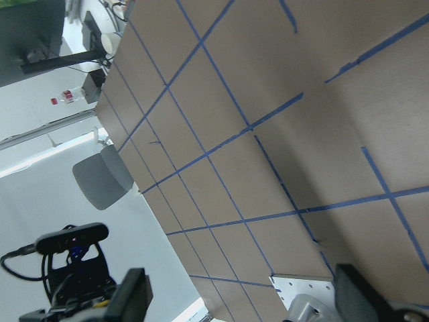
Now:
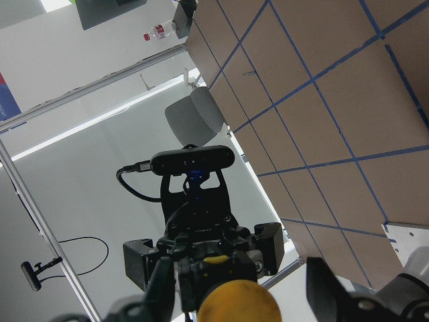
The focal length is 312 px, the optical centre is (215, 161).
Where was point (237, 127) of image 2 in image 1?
[146, 188]
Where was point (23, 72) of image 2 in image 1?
out of view
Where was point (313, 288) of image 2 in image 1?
on the gripper
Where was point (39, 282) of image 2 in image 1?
out of view
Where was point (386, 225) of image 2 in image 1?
[272, 277]
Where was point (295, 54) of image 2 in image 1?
[191, 132]
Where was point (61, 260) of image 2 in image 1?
out of view
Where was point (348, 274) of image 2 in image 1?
out of view
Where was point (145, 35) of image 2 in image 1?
[53, 100]
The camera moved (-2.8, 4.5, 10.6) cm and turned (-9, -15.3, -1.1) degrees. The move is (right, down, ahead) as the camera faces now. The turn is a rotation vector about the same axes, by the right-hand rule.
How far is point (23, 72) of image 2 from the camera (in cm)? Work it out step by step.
In image 1: out of view, so can't triangulate
Depth by eye: about 244.1 cm
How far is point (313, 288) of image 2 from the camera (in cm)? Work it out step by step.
In image 1: it moves with the camera, so can't triangulate
Depth by eye: about 13.9 cm
